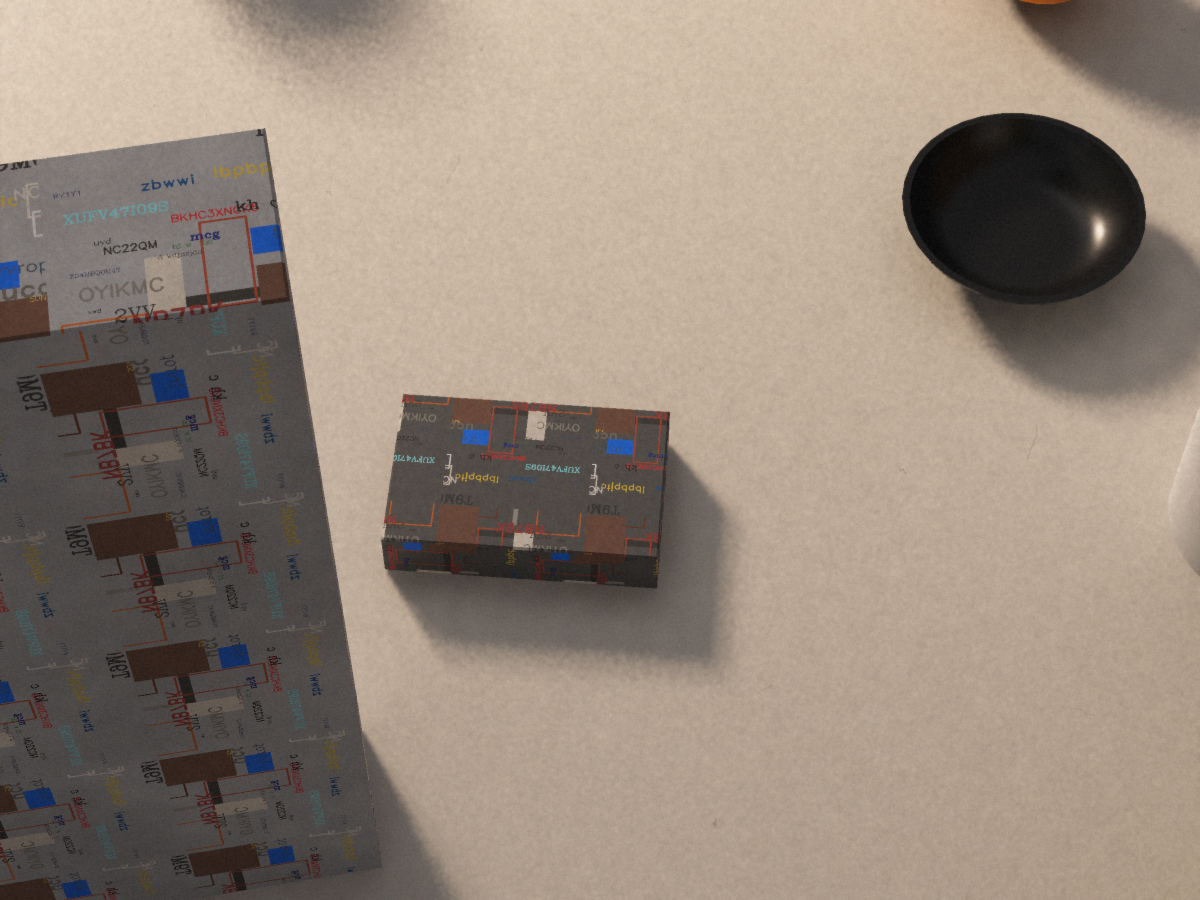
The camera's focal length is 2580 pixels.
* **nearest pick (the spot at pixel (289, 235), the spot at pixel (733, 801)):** The spot at pixel (733, 801)
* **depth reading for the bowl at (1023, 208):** 103.0 cm
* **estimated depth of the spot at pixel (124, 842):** 82.5 cm
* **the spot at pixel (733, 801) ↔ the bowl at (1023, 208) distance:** 28.7 cm
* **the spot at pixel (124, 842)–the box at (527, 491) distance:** 20.0 cm
